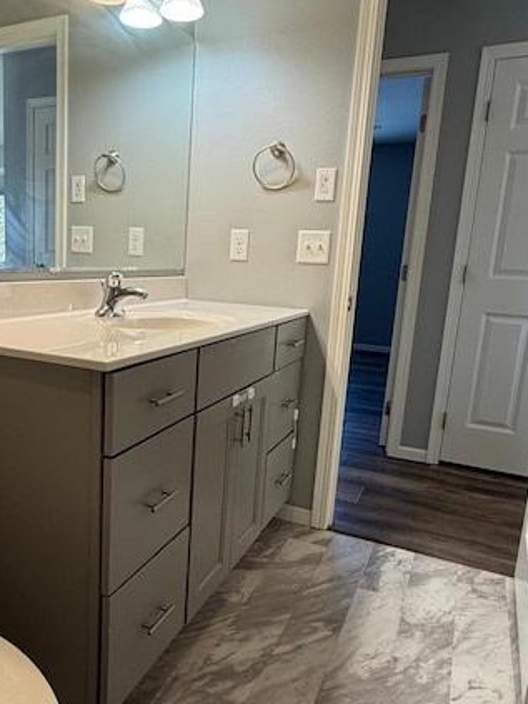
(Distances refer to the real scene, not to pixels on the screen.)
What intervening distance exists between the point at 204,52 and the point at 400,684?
7.29 ft

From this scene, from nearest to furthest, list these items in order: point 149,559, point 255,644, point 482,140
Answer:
point 149,559
point 255,644
point 482,140

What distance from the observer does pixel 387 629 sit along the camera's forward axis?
1776mm

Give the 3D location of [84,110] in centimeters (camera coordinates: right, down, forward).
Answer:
(-56, -73, 173)

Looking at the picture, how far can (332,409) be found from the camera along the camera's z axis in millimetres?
2263

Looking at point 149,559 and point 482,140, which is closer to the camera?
point 149,559

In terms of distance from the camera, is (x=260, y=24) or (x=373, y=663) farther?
(x=260, y=24)

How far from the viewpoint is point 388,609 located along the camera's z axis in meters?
1.88

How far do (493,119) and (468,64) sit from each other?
287 millimetres

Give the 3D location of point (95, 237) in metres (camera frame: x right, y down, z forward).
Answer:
(-0.55, -0.36, 1.81)

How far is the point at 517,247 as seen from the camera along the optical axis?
3.02m

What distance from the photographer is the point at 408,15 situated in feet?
10.0

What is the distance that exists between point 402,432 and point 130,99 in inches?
86.3

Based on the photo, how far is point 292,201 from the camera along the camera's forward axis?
7.27 feet

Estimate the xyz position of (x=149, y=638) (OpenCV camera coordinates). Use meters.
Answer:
(-0.27, 0.65, 1.26)

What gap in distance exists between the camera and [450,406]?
3.20 meters

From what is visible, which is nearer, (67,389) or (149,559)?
(67,389)

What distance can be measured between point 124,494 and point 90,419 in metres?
0.18

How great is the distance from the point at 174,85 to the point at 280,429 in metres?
1.34

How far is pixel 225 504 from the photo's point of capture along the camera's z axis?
1.65m

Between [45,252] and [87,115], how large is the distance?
1.57 feet

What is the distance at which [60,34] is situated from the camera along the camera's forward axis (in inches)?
63.0

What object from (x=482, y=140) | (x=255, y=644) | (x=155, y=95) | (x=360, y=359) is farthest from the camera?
(x=360, y=359)
